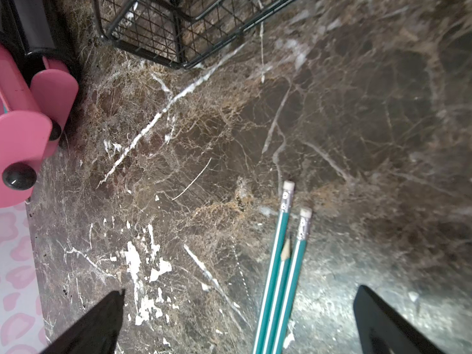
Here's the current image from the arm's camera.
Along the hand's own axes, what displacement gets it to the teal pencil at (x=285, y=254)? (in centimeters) 3.6 cm to the right; 2.2 cm down; 5.2 cm forward
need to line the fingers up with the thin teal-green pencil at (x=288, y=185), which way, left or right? Right
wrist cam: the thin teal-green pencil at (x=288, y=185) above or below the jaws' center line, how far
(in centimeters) 2.0 cm up
